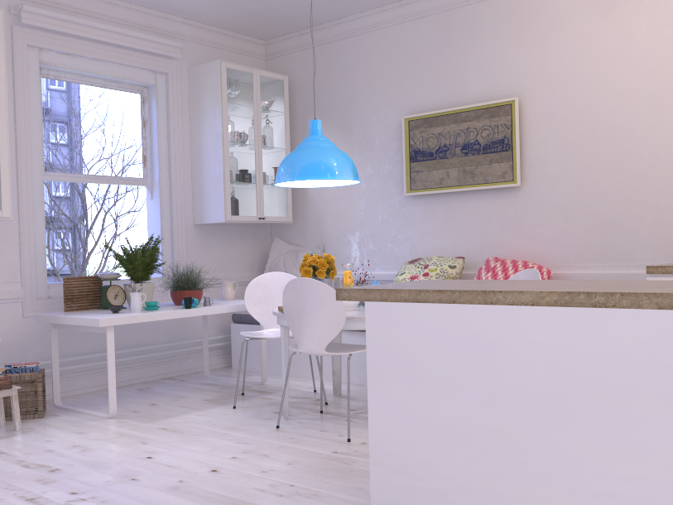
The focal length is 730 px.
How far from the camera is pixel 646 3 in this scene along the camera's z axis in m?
4.79

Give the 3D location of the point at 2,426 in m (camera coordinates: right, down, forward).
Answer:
(-1.97, 1.03, 4.23)

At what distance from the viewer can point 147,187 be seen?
19.6 feet

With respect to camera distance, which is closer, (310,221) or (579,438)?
(579,438)

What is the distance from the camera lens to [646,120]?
4801 millimetres

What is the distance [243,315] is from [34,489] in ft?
10.2

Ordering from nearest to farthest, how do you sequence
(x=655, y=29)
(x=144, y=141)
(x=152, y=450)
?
(x=152, y=450) < (x=655, y=29) < (x=144, y=141)

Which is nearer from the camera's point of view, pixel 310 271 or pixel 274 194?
pixel 310 271

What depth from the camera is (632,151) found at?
4854 millimetres

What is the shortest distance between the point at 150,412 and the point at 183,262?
179 cm

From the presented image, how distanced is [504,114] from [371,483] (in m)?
3.44

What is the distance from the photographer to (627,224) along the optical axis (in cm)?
489

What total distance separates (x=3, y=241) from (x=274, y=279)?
6.06 ft

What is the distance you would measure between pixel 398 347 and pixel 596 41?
3364mm

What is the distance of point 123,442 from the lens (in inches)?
150

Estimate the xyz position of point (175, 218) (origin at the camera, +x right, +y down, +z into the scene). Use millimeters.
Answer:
(-1327, -277, 6013)

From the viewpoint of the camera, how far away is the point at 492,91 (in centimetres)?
546

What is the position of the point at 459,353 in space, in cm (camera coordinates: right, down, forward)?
(40, 32, 238)

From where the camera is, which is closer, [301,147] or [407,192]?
[301,147]

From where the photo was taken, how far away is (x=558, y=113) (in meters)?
5.15

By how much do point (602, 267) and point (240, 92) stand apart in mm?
3136

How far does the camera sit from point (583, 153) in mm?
5055

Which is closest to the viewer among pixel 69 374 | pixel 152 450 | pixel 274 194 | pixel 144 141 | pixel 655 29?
pixel 152 450
